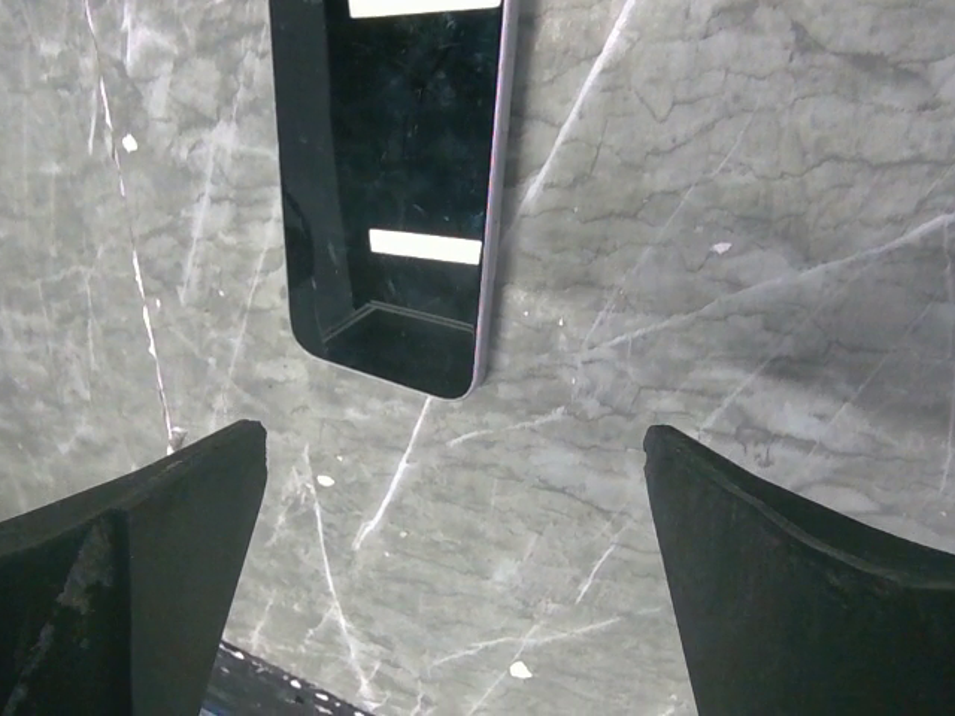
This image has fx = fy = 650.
**Distance the end effector must still advance to draw even with the silver phone located at (393, 67) in cm? Answer in JSON.**
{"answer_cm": 8.5}

**How far do I shift left or right to line up with the silver phone located at (393, 67) in cm? Answer in JSON. Count left as positive.**
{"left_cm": 1.7}

